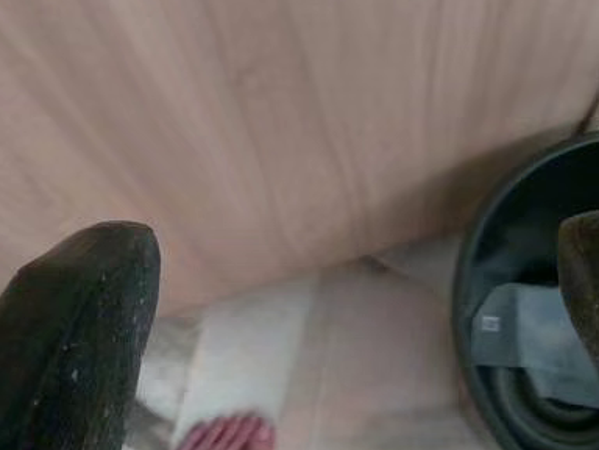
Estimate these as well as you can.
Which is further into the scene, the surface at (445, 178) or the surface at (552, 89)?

the surface at (445, 178)

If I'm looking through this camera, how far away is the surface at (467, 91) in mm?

about 392 millimeters

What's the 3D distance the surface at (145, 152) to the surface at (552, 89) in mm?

about 272 millimeters

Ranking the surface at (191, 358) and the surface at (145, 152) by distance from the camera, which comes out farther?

the surface at (191, 358)

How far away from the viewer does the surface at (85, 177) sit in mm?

about 358 millimeters

